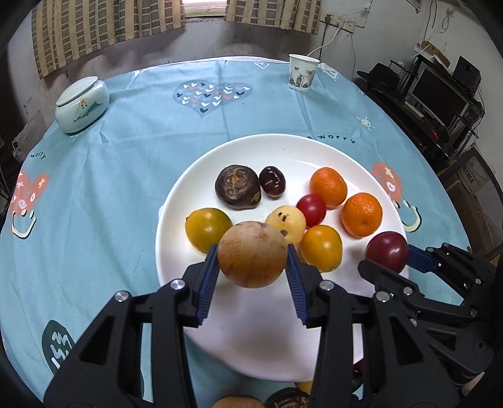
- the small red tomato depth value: 6.9 inches
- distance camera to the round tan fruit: 3.8 inches
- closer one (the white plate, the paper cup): the white plate
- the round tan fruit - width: 1.5 inches
